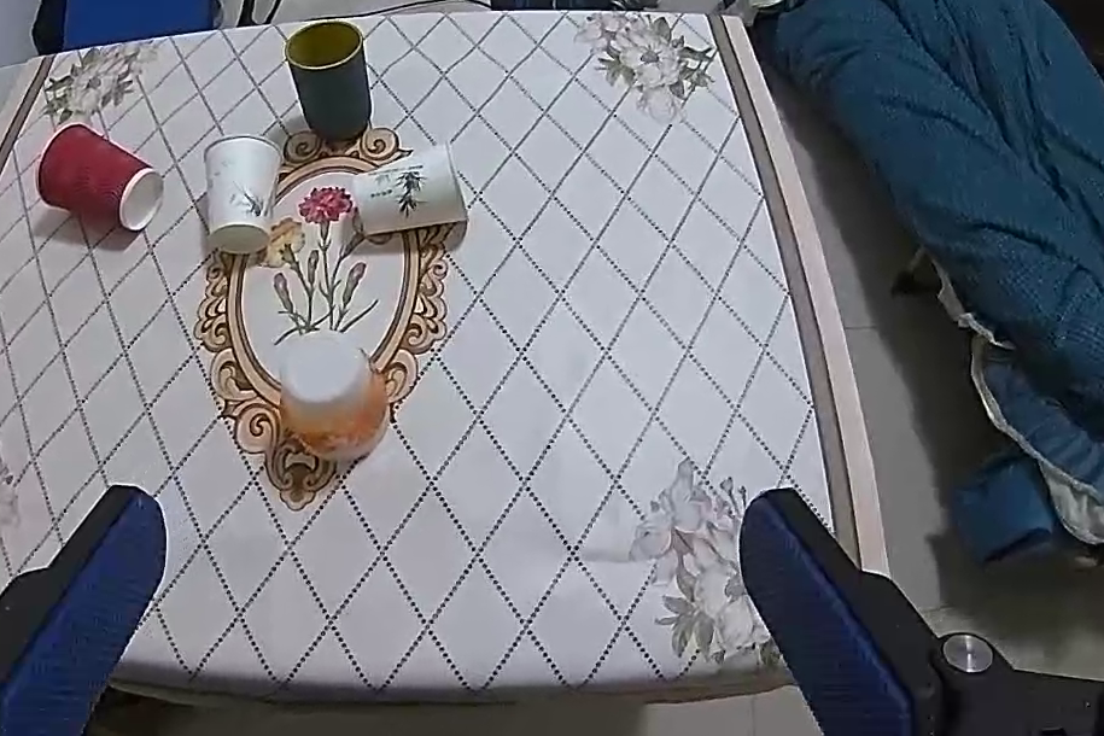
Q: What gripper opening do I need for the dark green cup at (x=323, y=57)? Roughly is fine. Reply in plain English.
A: The real width of the dark green cup at (x=323, y=57) is roughly 67 millimeters.
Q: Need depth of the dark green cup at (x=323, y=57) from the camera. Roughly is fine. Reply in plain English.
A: The image puts the dark green cup at (x=323, y=57) at a depth of 675 millimeters.
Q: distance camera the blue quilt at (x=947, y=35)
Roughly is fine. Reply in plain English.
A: The blue quilt sits 1317 millimeters from the camera.
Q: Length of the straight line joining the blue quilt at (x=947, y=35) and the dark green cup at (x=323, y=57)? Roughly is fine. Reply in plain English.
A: The real-world distance between the blue quilt at (x=947, y=35) and the dark green cup at (x=323, y=57) is approximately 1427 millimeters.
